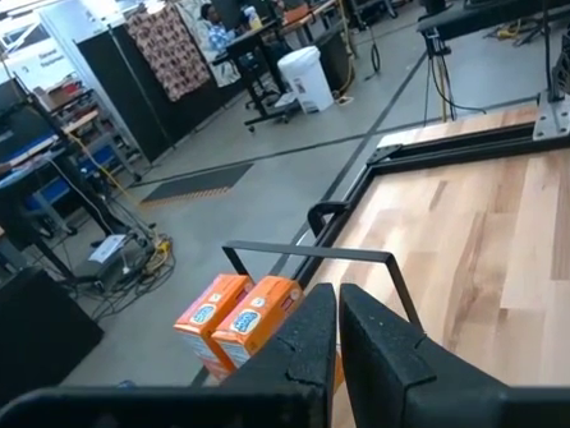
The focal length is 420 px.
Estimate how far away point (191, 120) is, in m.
5.81
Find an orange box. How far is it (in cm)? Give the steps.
Position in the image: (253, 321)
Edges: (226, 352), (291, 280)
Apparent size = sqrt((291 - 226)^2 + (352 - 280)^2) = 97 px
True size ≈ 7.9 cm
Depth = focal length * true size / apparent size = 420 * 7.9 / 97 = 34.2 cm
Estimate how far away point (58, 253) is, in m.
3.89
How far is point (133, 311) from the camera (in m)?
2.63
